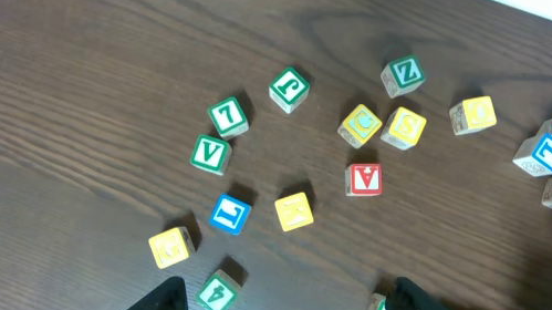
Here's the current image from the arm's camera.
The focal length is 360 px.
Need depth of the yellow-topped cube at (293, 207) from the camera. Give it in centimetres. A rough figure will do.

34 centimeters

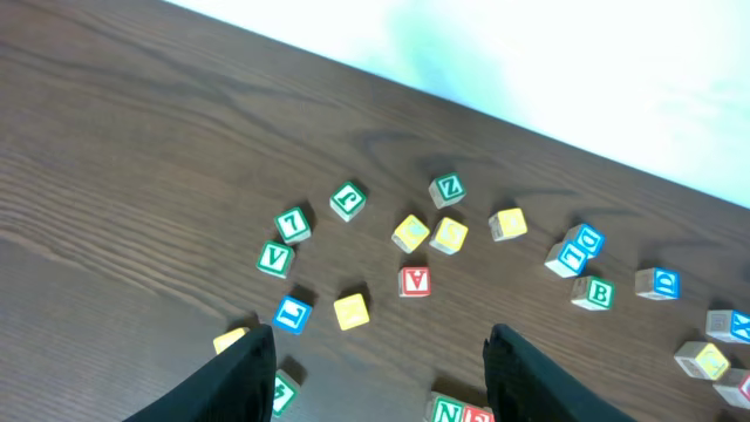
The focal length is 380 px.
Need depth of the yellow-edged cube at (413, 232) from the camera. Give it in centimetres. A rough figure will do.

42 centimeters

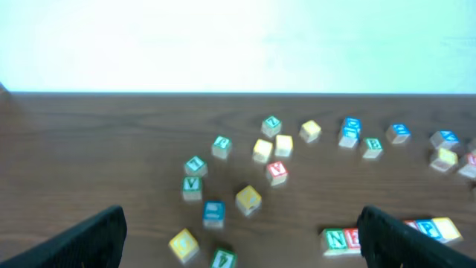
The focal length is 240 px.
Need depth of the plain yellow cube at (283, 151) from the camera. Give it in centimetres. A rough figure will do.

48 centimeters

